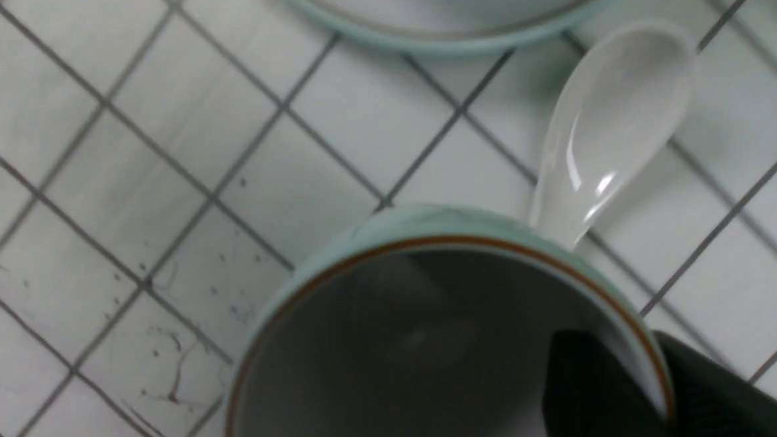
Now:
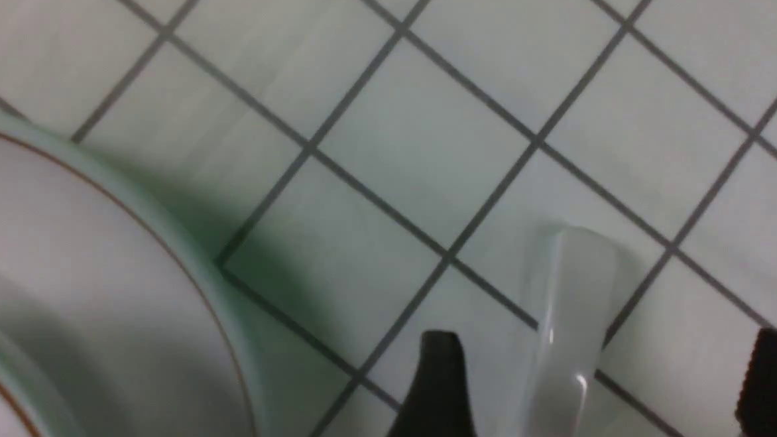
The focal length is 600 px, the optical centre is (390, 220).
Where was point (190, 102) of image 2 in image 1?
out of view
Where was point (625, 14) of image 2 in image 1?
out of view
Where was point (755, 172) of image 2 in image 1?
out of view
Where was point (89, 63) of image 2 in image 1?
out of view
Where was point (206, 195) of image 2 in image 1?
out of view
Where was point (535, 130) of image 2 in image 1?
out of view
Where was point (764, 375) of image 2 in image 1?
on the gripper
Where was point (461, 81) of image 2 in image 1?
out of view
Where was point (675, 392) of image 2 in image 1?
out of view
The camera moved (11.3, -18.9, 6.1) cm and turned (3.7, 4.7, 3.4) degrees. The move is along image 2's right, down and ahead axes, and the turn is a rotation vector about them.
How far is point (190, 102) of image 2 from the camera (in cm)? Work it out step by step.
Match in image 1: out of view, so can't triangulate
Depth by eye ≈ 16.0 cm
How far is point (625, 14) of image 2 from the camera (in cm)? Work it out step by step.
Match in image 1: out of view, so can't triangulate
Depth by eye ≈ 16.7 cm
